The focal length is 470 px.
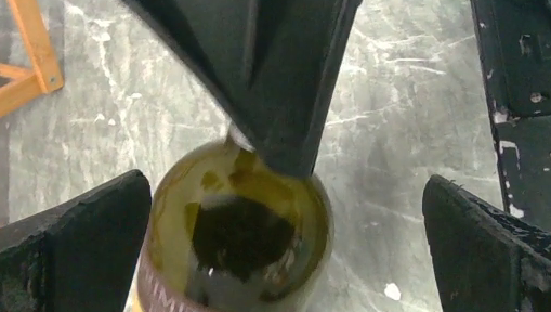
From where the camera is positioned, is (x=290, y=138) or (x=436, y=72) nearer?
(x=290, y=138)

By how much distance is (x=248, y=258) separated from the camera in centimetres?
16.0

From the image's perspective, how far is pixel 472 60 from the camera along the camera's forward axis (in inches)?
11.77

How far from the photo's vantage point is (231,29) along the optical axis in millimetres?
122

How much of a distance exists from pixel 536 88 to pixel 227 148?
0.208 meters

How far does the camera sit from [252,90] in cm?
13.3

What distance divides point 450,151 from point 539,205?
0.060 metres

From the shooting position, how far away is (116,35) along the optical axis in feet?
1.420

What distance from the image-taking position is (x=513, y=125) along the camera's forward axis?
28.0cm

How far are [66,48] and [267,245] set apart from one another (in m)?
0.380

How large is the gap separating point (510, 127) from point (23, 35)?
39.3 cm

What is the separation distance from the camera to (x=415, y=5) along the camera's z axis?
0.322 meters

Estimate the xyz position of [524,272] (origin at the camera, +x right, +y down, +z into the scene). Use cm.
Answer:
(4.4, 2.0, 8.1)

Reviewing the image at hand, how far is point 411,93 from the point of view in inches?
12.27

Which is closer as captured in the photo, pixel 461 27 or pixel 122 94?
pixel 461 27

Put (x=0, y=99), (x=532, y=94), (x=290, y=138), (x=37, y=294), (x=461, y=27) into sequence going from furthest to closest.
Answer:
(x=0, y=99)
(x=461, y=27)
(x=532, y=94)
(x=290, y=138)
(x=37, y=294)

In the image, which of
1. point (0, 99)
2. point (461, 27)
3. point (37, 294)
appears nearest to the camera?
point (37, 294)

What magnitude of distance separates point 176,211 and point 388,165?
0.183m

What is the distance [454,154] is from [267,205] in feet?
0.580

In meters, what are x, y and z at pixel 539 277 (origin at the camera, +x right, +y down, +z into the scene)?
(0.044, 0.020, 0.075)

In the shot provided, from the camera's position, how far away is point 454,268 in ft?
0.387

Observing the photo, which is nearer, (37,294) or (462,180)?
(37,294)

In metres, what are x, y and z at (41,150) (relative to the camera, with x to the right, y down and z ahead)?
(-0.214, -0.006, 0.442)
